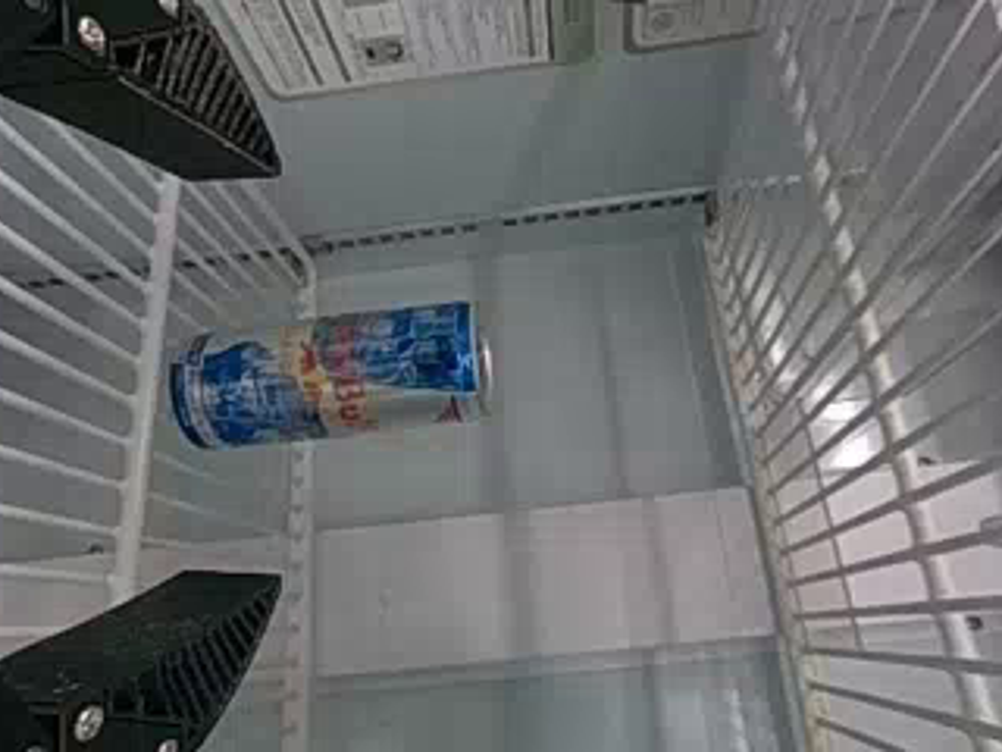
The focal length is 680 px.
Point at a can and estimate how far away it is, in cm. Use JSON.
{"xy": [333, 377], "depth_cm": 27.9}
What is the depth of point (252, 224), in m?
0.40
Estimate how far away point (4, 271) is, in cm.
46.4
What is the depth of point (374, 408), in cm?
28.3
